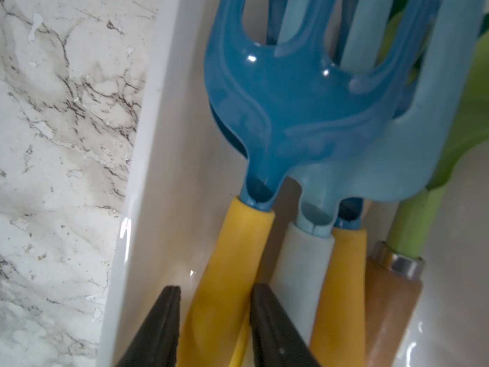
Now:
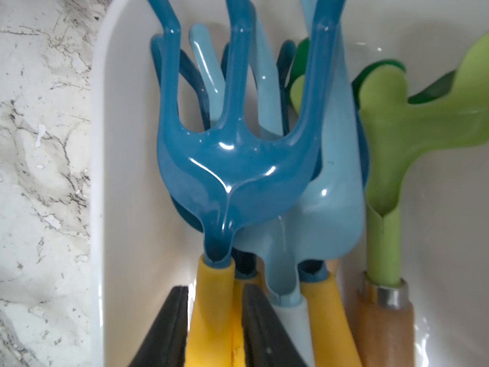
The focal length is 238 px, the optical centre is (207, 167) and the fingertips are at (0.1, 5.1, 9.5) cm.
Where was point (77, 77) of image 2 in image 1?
out of view
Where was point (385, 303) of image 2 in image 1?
[400, 272]
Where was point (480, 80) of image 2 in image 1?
out of view
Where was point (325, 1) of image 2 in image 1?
out of view
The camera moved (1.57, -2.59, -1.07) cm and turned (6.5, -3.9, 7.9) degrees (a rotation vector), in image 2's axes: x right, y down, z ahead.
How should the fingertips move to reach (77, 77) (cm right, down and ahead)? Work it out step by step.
Same point in image 1: out of view, so can't triangulate
Depth ≈ 16.3 cm
Right of the camera ≈ -9.0 cm
Down from the camera ≈ -5.7 cm
From the fingertips = (right, down, depth) − fingertips = (-9.0, -5.7, 16.3) − (0.1, 5.1, 9.5) = (-9.1, -10.8, 6.8) cm
Between the fingers? no
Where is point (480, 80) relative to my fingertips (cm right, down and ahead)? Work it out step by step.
Same point in image 1: out of view, so can't triangulate
Depth ≈ 8.8 cm
Right of the camera ≈ 10.1 cm
Down from the camera ≈ -3.0 cm
From the fingertips = (right, down, depth) − fingertips = (10.1, -3.0, 8.8) − (0.1, 5.1, 9.5) = (10.0, -8.1, -0.7) cm
Between the fingers? no
